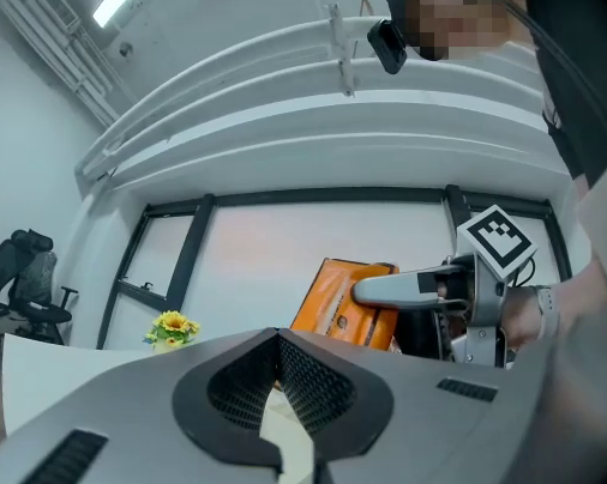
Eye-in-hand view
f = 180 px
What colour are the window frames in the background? Black or dark grey
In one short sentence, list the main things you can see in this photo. There are gripper devices, a package, flowers, an office chair, windows, ceiling pipes and part of a person.
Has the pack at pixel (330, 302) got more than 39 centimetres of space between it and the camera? no
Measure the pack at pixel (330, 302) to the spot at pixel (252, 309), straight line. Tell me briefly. Around 91.6 centimetres.
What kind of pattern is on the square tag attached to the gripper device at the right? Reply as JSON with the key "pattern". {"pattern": "black and white pixelated marker"}
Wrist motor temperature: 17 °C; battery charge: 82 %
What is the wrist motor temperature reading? 17 °C
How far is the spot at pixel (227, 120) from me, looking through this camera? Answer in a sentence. Its depth is about 99.7 centimetres.
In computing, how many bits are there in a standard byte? Eight bits
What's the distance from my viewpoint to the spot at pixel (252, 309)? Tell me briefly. 96.9 centimetres from the camera.
